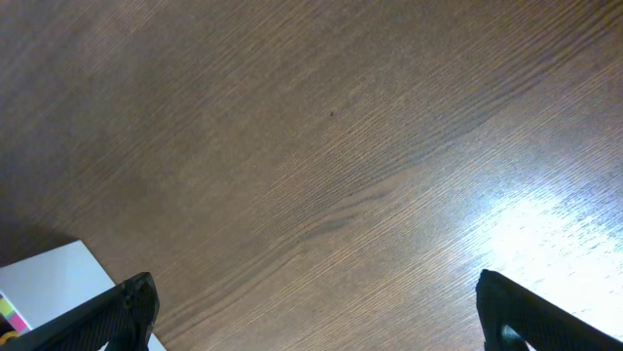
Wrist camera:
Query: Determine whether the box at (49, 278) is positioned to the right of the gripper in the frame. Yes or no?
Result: no
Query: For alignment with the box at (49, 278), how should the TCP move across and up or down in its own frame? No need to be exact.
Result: 23 cm left and 13 cm down
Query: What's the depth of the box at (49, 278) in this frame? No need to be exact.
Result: 28 cm
